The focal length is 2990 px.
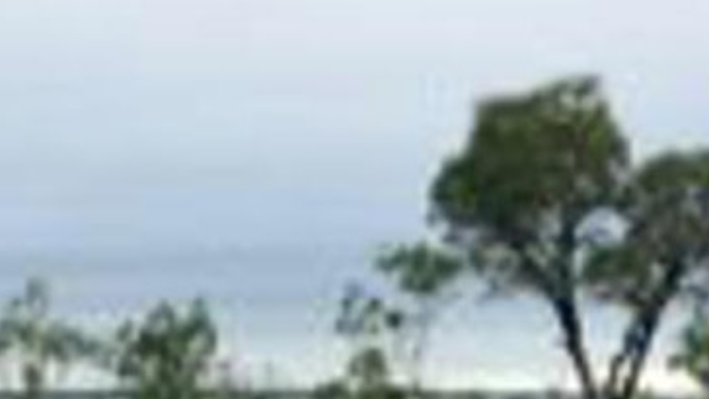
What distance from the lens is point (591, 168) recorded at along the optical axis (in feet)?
227

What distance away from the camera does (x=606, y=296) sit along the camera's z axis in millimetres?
69551

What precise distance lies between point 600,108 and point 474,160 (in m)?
3.20

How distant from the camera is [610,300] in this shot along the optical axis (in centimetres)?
6955

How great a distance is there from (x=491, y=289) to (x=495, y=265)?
0.62 metres

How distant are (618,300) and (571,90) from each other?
5.05m

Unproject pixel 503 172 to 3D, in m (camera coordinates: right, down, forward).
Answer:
(3.45, -0.63, 69.17)

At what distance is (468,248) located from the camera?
71.1m

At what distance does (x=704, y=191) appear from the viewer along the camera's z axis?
231ft

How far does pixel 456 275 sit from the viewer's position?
74.3m

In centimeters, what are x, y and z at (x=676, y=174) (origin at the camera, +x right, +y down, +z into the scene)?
(754, -59, 6974)

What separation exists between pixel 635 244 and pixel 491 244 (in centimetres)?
348

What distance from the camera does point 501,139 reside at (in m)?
69.2

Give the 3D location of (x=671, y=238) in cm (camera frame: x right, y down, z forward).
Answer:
(744, 92, 7017)

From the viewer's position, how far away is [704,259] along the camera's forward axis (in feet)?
233

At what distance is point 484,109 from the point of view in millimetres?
69879
